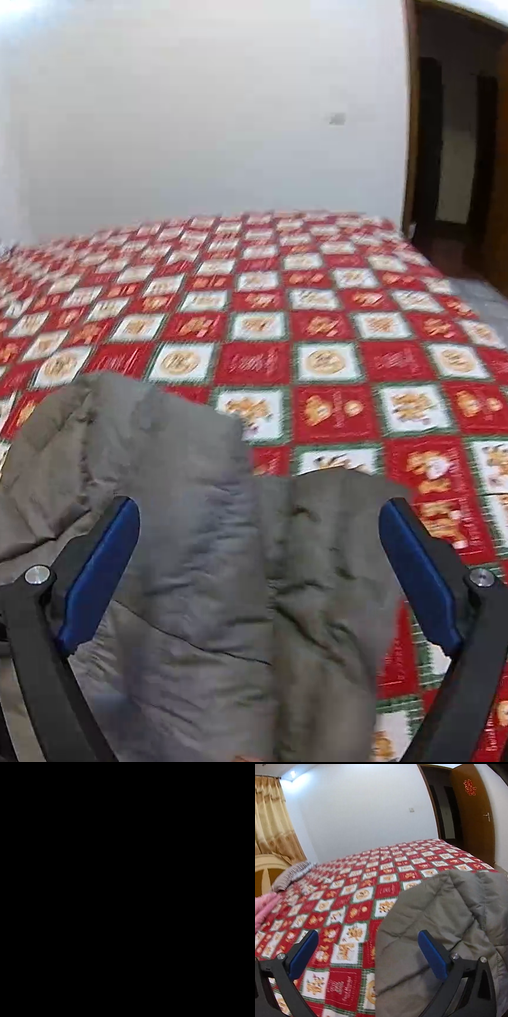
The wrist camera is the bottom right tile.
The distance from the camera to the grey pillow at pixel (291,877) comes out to 102.8 centimetres.
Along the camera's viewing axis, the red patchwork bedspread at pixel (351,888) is 55.6 centimetres out.
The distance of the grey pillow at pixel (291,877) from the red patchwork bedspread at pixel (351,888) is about 96.8 centimetres.
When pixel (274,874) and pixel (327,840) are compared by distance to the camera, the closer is pixel (274,874).
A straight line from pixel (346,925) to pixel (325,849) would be 223.0 centimetres long.
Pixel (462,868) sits 48.9 centimetres from the camera.
